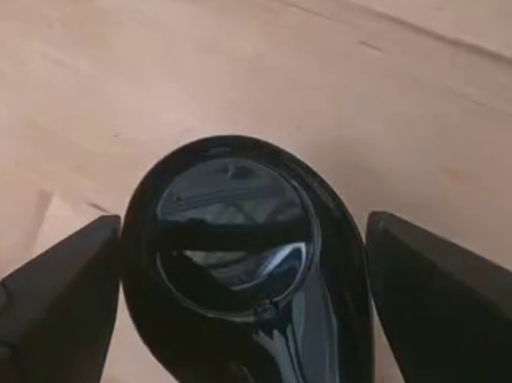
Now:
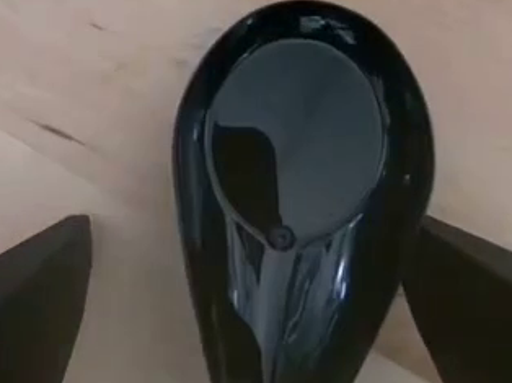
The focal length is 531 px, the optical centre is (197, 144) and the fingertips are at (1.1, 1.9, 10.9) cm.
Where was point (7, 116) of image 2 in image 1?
[72, 197]
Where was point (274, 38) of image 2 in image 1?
[197, 162]
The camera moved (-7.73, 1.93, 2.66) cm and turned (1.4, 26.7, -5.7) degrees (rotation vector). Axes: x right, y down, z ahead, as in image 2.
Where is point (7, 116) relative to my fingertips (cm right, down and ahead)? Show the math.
In image 1: (72, 197)
Lens distortion: small
Corrected for the turn = (72, 197) rotated by (-1.4, -26.7, 5.7) degrees = (-256, 196)
Disparity in x = -256 - 7 = -263 px
Pixels from centre = -256 - 197 = -453 px
Depth = (focal length * move right - pixels from centre * move ahead) / disparity = (531 * (-7.73) - (-453) * 2.66) / (-263) = (-4104.63 - (-1204.98)) / (-263) = -2899.65 / (-263) = 11.0 cm
Right of the camera = (x - centre x) * depth / focal length = (7 - 197) * 11.0 / 531 = -3.9 cm
Down from the camera = (y - centre y) * depth / focal length = (116 - 144) * 11.0 / 531 = -0.6 cm
From the fingertips = (right, down, depth) - fingertips = (-3.9, -0.6, 11.0) - (1.1, 1.9, 10.9) = (-5.0, -2.5, 0.1) cm
Between the fingers? no
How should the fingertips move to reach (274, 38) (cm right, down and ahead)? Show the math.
In image 1: (197, 162)
Lens distortion: small
Corrected for the turn = (197, 162) rotated by (-1.4, -26.7, 5.7) degrees = (-73, 165)
Disparity in x = -73 - 274 = -347 px
Pixels from centre = -73 - 197 = -270 px
Depth = (focal length * move right - pixels from centre * move ahead) / disparity = (531 * (-7.73) - (-270) * 2.66) / (-347) = (-4104.63 - (-718.2)) / (-347) = -3386.43 / (-347) = 9.8 cm
Right of the camera = (x - centre x) * depth / focal length = (274 - 197) * 9.8 / 531 = 1.4 cm
Down from the camera = (y - centre y) * depth / focal length = (38 - 144) * 9.8 / 531 = -2.0 cm
From the fingertips = (right, down, depth) - fingertips = (1.4, -2.0, 9.8) - (1.1, 1.9, 10.9) = (0.3, -3.9, -1.1) cm
Between the fingers? no
